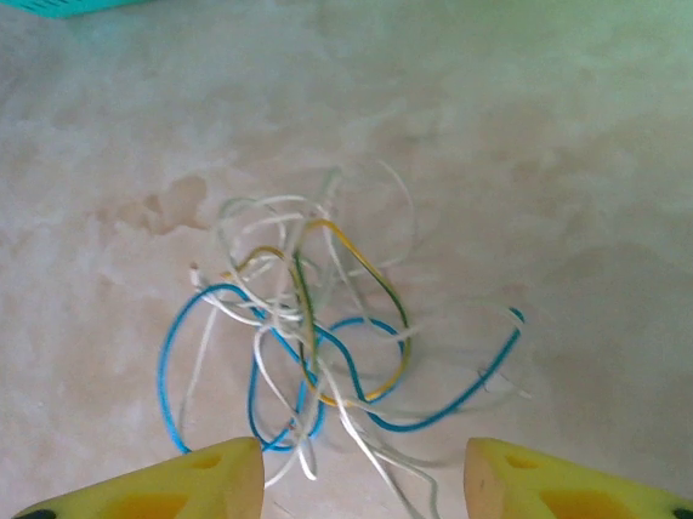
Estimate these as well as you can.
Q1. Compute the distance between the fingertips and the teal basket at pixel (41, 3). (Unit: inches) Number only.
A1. 12.0

